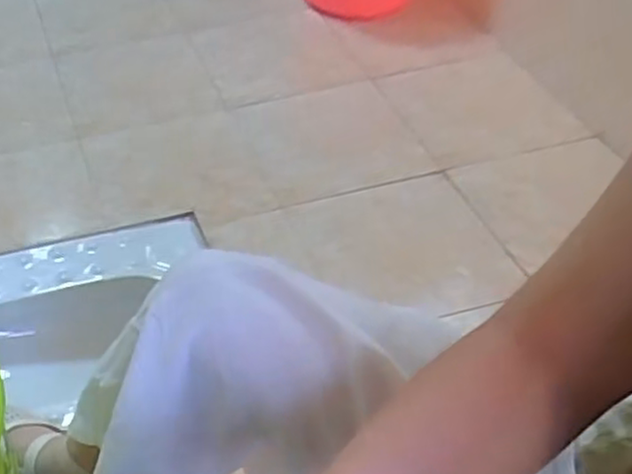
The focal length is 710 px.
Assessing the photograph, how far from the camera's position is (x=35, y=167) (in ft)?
4.08

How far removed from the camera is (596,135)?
1.50 meters

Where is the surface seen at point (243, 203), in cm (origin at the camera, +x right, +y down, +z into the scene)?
(-13.0, -5.5, 124.3)

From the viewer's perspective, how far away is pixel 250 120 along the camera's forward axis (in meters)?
1.48

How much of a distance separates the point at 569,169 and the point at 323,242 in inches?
19.10

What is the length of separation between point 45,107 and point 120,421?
100.0 centimetres

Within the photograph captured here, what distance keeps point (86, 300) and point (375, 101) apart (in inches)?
28.83

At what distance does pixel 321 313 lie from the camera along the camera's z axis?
1.620 feet

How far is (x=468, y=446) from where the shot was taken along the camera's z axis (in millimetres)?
379

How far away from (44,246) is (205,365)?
74.6 centimetres

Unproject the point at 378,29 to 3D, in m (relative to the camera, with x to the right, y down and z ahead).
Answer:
(0.118, -0.453, 1.760)

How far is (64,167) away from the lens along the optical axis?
1242 millimetres

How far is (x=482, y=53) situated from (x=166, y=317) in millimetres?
1288

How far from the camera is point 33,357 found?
43.27 inches

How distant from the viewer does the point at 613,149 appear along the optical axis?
1464 millimetres

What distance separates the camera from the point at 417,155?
4.546 ft

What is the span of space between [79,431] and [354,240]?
2.192ft

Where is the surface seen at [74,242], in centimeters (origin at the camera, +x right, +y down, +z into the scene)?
(-40.9, 0.5, 115.7)
